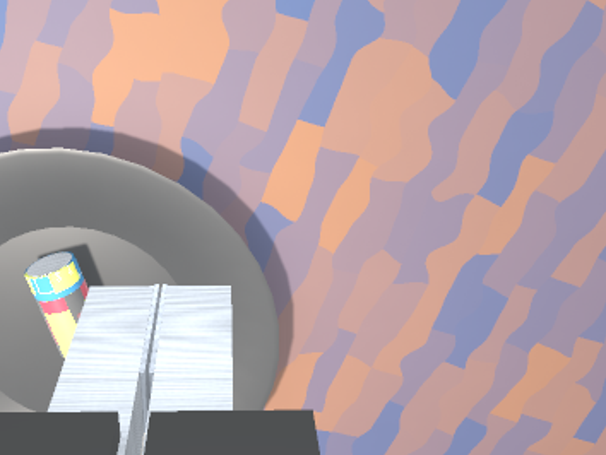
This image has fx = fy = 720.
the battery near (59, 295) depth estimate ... 34.0 cm
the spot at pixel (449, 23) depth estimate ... 33.3 cm
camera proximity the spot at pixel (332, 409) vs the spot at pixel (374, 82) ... the spot at pixel (374, 82)
